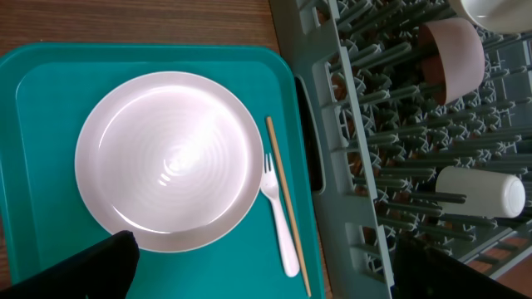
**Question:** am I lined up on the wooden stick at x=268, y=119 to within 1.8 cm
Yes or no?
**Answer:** no

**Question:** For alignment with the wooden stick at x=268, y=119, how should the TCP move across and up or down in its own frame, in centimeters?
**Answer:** right 0.3, down 4.2

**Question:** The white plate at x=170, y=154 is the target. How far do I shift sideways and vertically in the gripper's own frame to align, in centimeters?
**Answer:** left 10.3, down 5.9

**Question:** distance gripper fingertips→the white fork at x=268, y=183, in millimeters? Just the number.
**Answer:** 235

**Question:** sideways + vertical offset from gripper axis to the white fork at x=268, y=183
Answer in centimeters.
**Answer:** right 0.3, down 10.9

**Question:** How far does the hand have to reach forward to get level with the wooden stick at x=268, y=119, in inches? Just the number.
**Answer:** 9.8

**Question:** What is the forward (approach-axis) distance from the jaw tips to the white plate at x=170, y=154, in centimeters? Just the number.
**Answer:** 18.8

